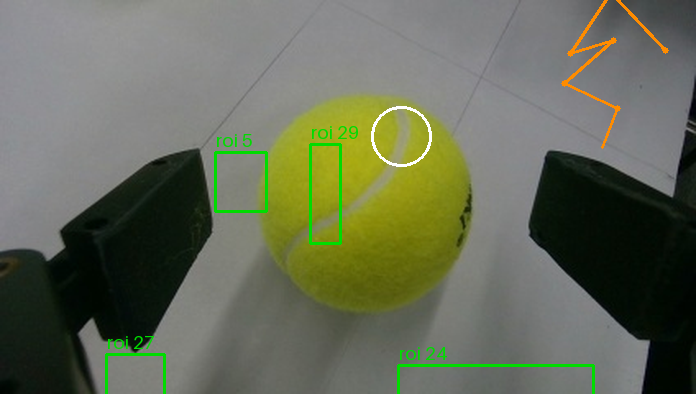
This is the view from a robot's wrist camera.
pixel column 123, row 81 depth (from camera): 16 cm.
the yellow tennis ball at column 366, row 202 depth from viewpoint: 9 cm.
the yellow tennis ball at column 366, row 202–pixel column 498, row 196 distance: 10 cm.
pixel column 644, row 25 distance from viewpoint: 22 cm.
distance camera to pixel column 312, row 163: 9 cm.
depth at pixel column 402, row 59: 18 cm.
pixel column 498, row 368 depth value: 14 cm.
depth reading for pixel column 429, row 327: 14 cm.
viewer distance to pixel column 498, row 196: 16 cm.
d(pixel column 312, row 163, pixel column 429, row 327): 9 cm.
